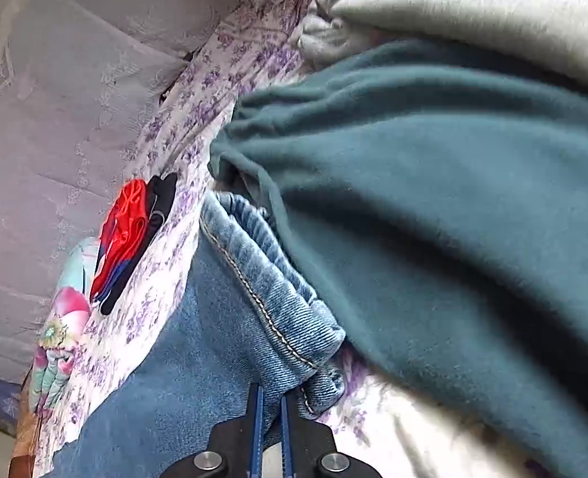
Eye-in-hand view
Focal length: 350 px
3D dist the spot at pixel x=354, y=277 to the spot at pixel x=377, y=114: 8.8 cm
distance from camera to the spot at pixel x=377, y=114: 16.0 cm
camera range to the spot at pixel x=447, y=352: 7.3 cm
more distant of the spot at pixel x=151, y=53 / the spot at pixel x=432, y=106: The spot at pixel x=151, y=53
